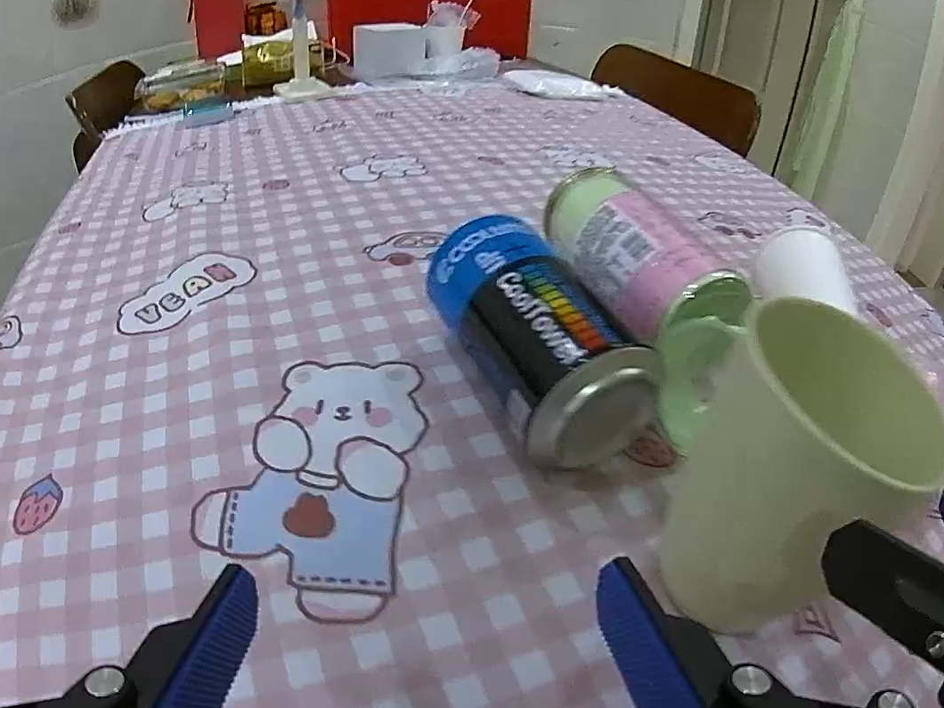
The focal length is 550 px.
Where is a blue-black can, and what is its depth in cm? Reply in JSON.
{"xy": [575, 382], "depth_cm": 18.3}
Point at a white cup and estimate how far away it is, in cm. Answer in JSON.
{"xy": [798, 262], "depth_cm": 26.8}
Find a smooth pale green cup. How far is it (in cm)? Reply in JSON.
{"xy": [763, 503], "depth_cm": 12.4}
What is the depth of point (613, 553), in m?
0.199
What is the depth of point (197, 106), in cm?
57.5
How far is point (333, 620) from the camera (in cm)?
17.9
